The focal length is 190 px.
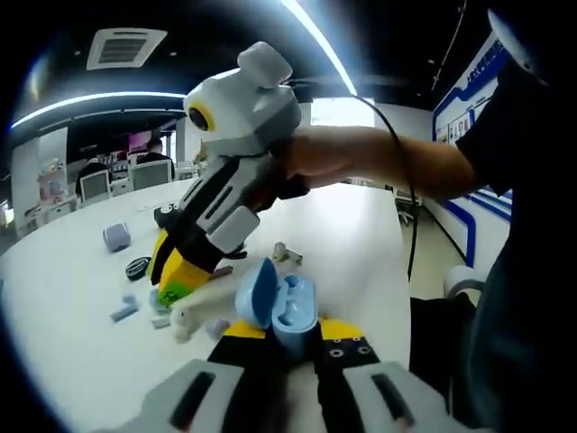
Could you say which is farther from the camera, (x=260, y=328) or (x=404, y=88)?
(x=404, y=88)

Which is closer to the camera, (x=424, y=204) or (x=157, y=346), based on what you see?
(x=157, y=346)

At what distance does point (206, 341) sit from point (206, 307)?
0.04 metres

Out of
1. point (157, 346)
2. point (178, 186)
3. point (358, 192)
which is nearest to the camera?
point (157, 346)

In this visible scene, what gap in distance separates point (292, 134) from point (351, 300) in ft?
0.47

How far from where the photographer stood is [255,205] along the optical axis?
12.1 centimetres

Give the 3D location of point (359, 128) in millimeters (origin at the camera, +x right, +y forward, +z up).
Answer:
(67, 165, 99)

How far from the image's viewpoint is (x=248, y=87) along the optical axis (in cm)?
9.5

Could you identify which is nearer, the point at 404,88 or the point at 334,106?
the point at 404,88

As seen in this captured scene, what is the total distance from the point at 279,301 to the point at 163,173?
2063 millimetres

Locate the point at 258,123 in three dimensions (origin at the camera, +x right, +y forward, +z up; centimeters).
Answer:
(-2.2, 10.5, 6.5)

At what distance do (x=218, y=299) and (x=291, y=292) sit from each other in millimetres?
76

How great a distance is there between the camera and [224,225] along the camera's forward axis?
11.0 centimetres

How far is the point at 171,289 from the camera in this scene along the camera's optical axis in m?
0.11

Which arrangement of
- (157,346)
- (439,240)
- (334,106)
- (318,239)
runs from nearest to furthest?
(157,346), (318,239), (439,240), (334,106)

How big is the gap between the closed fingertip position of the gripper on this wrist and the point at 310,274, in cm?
6.1

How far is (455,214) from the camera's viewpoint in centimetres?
192.9

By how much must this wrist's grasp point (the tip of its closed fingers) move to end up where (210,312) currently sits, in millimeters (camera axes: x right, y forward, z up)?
(-61, 2, -15)

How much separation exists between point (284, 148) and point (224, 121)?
4.8 cm

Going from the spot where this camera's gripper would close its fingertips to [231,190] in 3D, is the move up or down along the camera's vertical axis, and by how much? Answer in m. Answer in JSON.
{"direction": "up", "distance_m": 0.075}

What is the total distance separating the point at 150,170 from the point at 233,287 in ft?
6.36

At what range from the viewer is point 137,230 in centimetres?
26.7

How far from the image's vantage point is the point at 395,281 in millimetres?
166

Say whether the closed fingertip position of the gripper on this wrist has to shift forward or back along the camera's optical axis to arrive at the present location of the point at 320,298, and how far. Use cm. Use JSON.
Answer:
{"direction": "forward", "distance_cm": 2.5}

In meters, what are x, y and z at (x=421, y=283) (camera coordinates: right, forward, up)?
(1.033, 1.229, -0.452)

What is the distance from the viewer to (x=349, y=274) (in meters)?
0.18

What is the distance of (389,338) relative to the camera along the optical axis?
10.4cm
